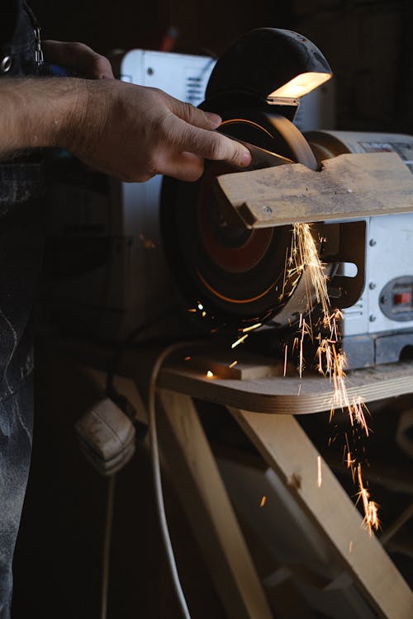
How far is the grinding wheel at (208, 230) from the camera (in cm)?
108.7
